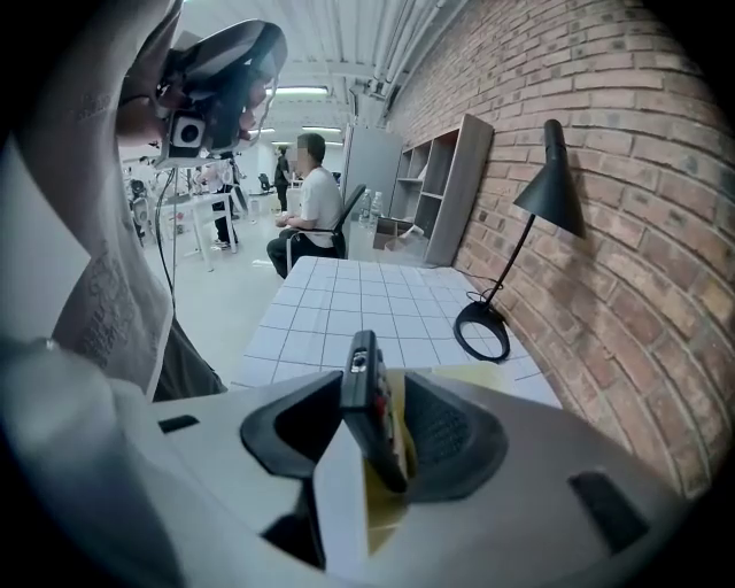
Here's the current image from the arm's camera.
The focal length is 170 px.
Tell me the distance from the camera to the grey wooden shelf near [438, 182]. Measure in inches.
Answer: roughly 29.9 inches
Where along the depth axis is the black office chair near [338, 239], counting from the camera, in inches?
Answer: roughly 51.1 inches
